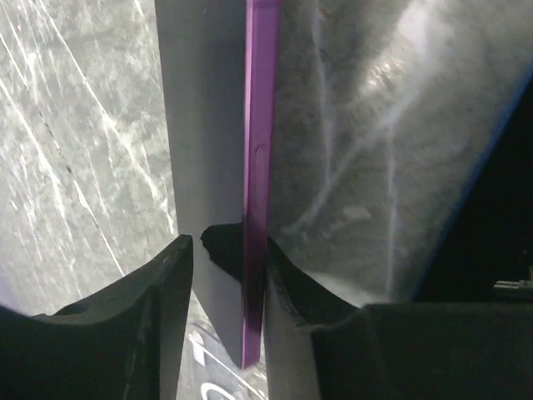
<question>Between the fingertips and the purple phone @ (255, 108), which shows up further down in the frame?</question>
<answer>the fingertips</answer>
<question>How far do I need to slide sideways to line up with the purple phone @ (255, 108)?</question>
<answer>right: 1.0 cm</answer>
